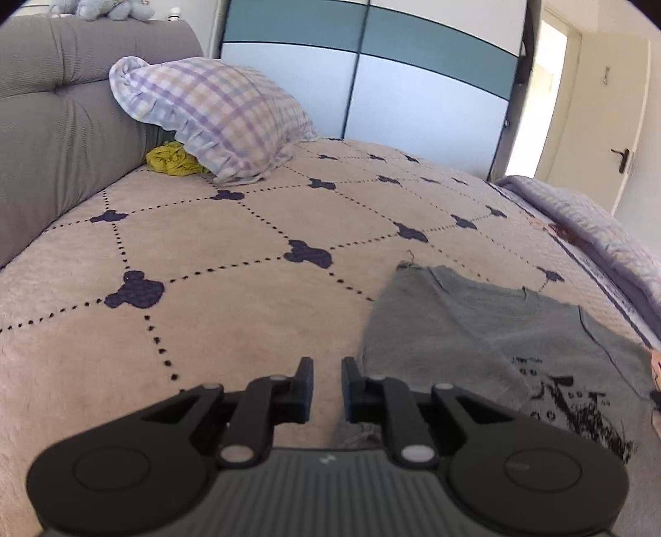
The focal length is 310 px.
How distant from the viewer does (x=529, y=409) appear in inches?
8.18

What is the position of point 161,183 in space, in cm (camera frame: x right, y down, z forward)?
(-31.5, -20.3, 50.2)

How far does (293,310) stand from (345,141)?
988 millimetres

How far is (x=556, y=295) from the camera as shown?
0.426m

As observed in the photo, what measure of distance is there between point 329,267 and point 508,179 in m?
1.208

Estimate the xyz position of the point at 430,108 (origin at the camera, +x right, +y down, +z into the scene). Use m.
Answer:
(0.539, -0.952, 1.349)

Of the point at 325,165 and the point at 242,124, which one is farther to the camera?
the point at 325,165

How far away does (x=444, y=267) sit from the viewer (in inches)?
15.10

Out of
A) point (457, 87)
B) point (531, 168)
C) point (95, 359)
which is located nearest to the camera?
point (95, 359)

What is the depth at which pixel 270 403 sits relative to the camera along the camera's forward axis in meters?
0.085

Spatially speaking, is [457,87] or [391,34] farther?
[457,87]

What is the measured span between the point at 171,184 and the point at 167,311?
373 mm

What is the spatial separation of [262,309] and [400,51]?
157.9 centimetres

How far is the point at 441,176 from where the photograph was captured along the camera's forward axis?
94.2 cm

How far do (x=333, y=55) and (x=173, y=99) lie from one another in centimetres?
115.4

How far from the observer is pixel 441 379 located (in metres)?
0.227

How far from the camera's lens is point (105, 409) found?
0.514ft

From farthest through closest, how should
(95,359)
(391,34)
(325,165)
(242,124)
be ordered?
(391,34) > (325,165) > (242,124) > (95,359)

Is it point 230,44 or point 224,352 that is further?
point 230,44

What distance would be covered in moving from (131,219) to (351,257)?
0.317 m

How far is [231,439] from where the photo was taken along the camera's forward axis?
0.208 ft

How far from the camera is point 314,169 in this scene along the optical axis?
2.261 ft

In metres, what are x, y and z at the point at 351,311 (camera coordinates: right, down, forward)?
(0.023, 0.020, 0.298)
